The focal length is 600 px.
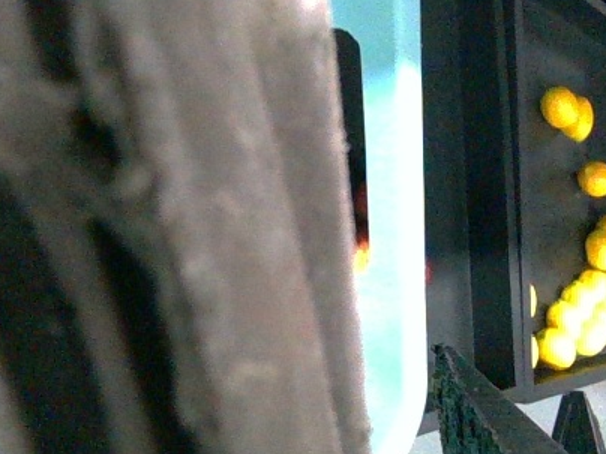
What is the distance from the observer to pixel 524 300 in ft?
2.712

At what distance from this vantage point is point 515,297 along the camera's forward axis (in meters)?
0.824

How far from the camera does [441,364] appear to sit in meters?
0.097

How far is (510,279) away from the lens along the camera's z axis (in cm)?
83.1

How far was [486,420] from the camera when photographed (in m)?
0.081
